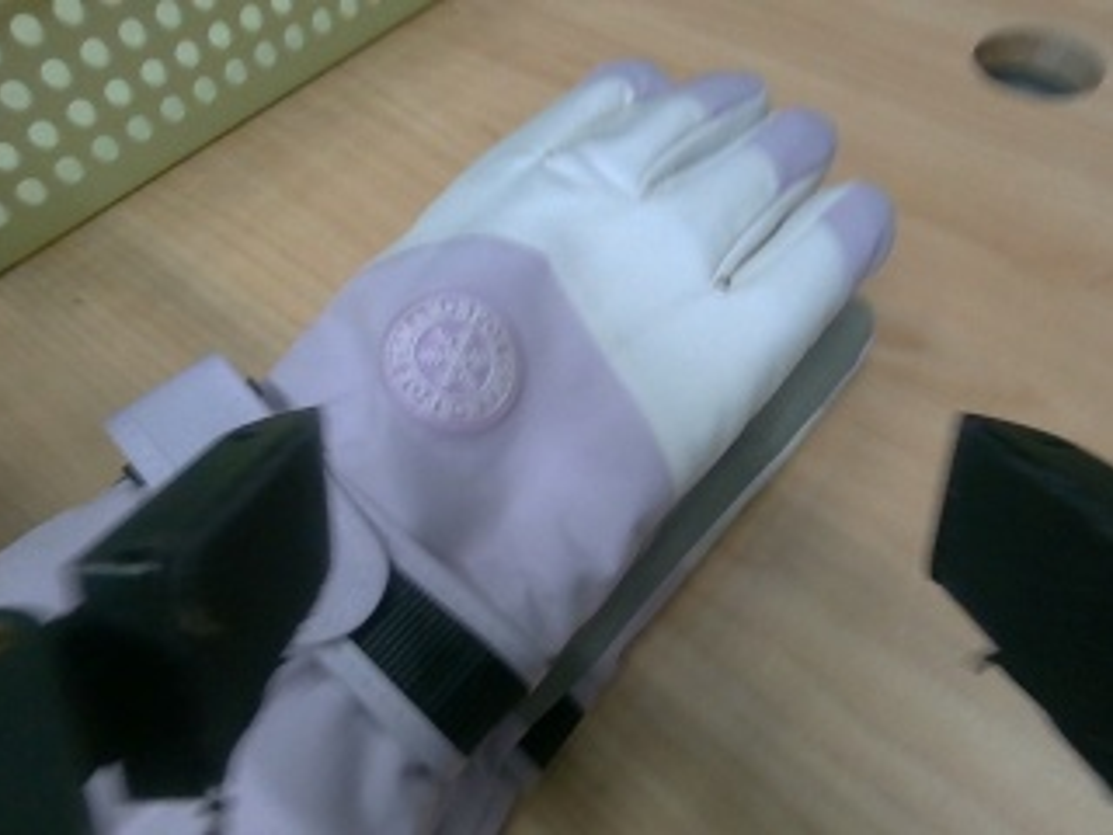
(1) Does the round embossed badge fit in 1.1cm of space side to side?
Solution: Nope.
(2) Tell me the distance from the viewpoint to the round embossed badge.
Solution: Looks like 15.1cm.
